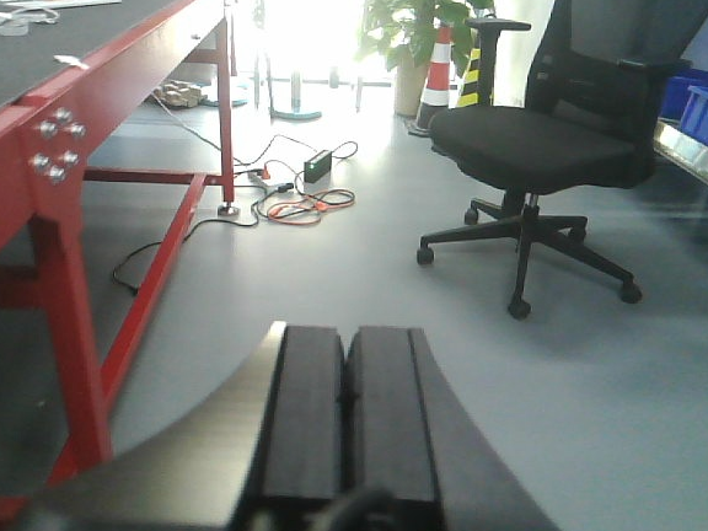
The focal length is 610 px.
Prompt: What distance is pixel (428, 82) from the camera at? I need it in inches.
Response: 121.0 in.

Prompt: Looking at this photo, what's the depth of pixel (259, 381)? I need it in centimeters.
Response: 9.9 cm.

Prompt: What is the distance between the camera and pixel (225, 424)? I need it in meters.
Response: 0.086 m.

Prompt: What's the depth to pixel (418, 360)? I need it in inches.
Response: 4.2 in.

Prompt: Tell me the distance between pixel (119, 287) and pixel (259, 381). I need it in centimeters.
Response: 166.2 cm.

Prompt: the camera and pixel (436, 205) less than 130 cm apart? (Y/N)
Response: N.

